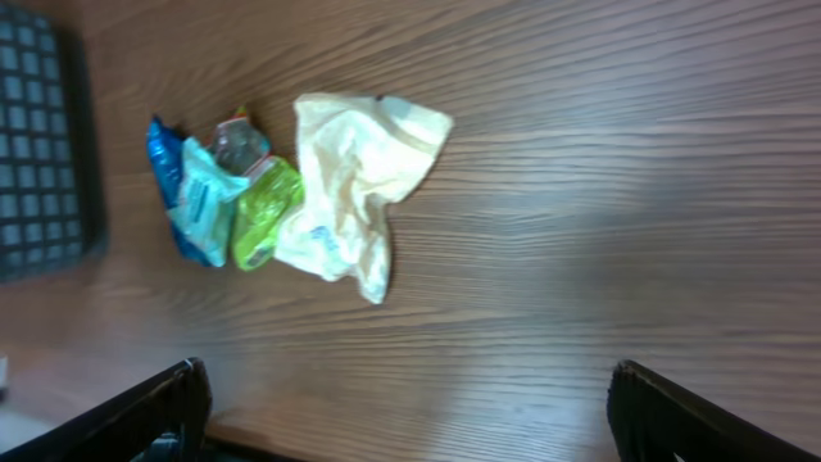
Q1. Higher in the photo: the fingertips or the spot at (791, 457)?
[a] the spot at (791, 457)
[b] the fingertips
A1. b

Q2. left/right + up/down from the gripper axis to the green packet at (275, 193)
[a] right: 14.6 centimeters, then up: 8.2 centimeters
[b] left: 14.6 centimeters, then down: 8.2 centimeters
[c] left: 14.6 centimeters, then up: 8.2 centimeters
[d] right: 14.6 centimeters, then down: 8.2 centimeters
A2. b

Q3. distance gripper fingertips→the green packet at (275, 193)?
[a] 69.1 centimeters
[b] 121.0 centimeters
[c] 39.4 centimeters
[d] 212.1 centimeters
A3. c

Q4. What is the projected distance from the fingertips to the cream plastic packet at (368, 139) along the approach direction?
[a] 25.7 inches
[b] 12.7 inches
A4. b

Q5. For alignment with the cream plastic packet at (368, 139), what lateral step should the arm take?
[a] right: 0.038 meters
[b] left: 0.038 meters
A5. b

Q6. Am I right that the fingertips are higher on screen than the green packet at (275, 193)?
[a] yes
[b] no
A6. b

